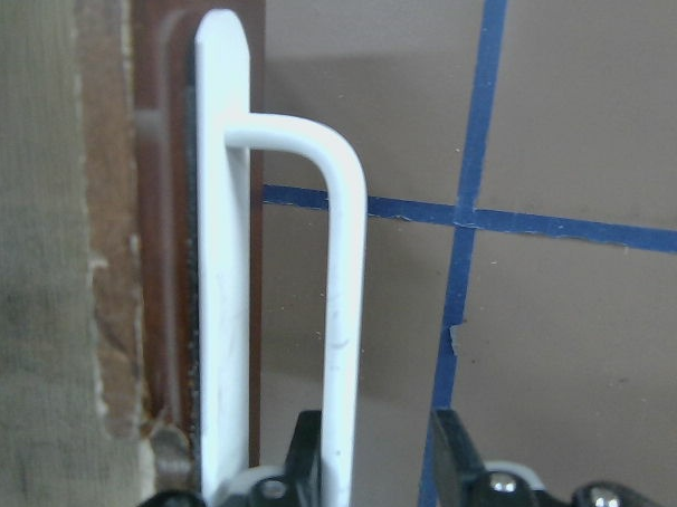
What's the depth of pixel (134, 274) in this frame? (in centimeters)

11.6 cm

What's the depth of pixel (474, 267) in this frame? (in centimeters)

25.1 cm

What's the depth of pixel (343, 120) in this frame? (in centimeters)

25.5 cm

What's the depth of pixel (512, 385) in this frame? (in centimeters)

25.7 cm

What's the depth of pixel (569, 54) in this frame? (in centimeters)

22.4 cm

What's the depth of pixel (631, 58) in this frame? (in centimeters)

21.8 cm

